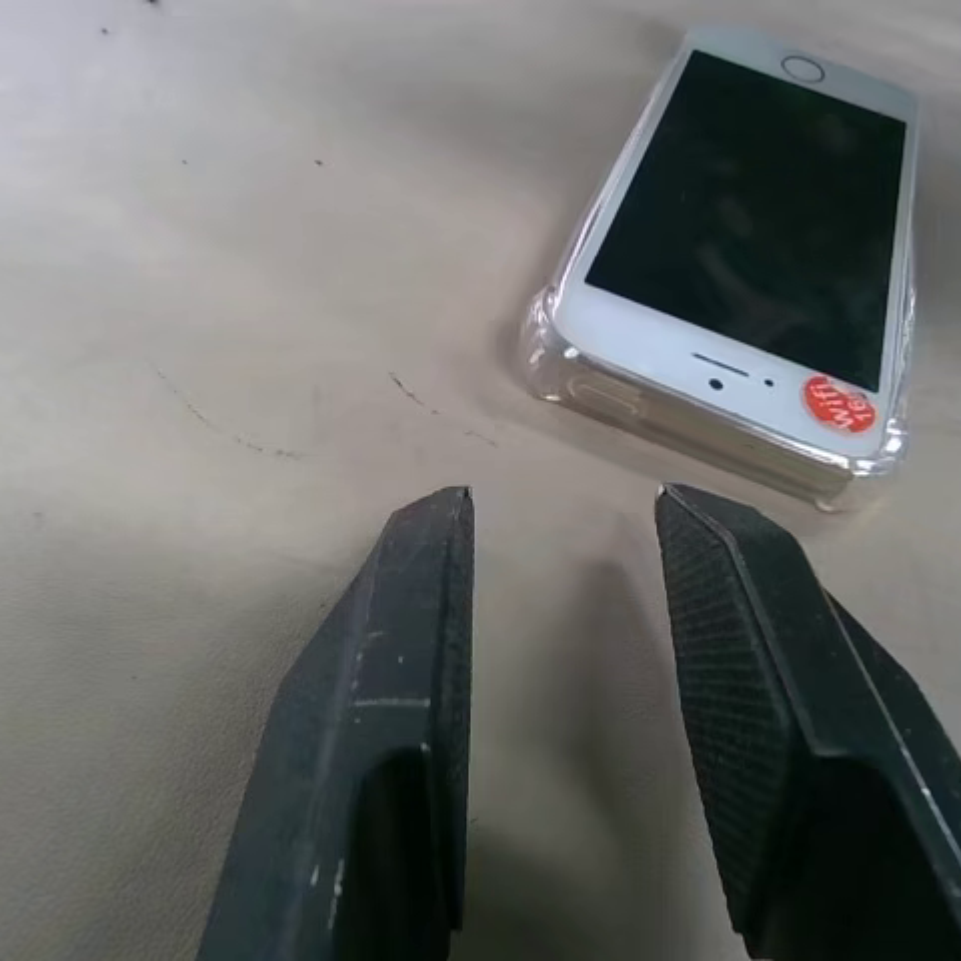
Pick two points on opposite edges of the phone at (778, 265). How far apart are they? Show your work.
Physical span ~ 5.9 cm
Endpoints: (598, 194), (913, 318)
Span in the image = sqrt((913 - 598)**2 + (318 - 194)**2) = 339 px
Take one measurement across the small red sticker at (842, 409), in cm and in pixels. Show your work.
Physical span ~ 1.1 cm
Endpoints: (803, 389), (872, 425)
Span in the image = sqrt((872 - 803)**2 + (425 - 389)**2) = 78 px
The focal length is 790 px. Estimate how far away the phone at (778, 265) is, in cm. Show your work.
Depth = focal length * physical span / span in the image = 790 * 5.9 / 339 = 13.7 cm
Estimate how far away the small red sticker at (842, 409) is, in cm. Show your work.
Depth = focal length * physical span / span in the image = 790 * 1.1 / 78 = 11.1 cm
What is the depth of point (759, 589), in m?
0.07
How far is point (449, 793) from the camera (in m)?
0.06
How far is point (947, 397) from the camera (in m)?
0.14
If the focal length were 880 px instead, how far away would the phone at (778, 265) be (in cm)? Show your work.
Depth = focal length * physical span / span in the image = 880 * 5.9 / 339 = 15.3 cm
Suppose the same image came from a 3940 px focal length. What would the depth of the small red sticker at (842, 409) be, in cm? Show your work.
Depth = focal length * physical span / span in the image = 3940 * 1.1 / 78 = 55.6 cm
